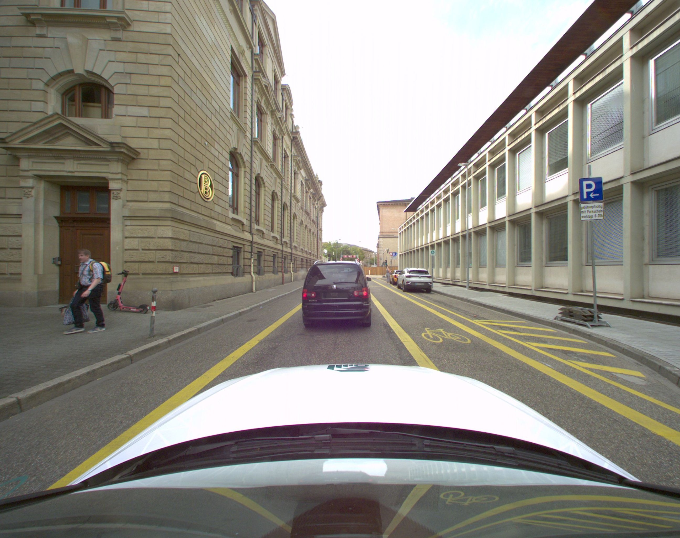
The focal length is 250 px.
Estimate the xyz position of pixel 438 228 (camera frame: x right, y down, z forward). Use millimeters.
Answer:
(9254, -3773, 25177)

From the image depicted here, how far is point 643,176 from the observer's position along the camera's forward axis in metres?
7.26

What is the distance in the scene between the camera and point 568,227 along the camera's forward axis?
9723 millimetres

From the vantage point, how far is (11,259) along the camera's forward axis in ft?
26.0

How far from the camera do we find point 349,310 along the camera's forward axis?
5895mm

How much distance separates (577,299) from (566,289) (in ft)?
3.19

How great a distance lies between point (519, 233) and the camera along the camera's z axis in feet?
43.1

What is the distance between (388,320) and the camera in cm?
741

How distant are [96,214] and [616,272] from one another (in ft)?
57.2

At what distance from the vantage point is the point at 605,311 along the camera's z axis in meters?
8.15

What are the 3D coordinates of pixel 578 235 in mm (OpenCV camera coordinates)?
(8690, -1178, 9481)

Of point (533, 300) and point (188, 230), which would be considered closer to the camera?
point (188, 230)

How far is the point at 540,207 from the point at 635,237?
3936 millimetres

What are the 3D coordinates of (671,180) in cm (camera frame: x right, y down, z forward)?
(882, -230, 685)

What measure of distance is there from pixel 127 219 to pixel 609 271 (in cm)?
1594

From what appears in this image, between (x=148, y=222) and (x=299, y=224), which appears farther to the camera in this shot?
(x=299, y=224)

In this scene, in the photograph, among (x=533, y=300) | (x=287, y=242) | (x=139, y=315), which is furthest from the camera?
(x=287, y=242)

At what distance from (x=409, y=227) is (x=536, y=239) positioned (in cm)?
2579

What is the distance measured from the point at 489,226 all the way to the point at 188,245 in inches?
623

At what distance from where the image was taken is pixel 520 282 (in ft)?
42.6

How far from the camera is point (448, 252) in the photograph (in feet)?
75.3

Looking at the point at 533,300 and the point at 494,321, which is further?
the point at 533,300

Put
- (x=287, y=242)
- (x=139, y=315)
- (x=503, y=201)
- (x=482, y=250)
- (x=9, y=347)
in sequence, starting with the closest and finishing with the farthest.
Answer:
(x=9, y=347), (x=139, y=315), (x=503, y=201), (x=482, y=250), (x=287, y=242)
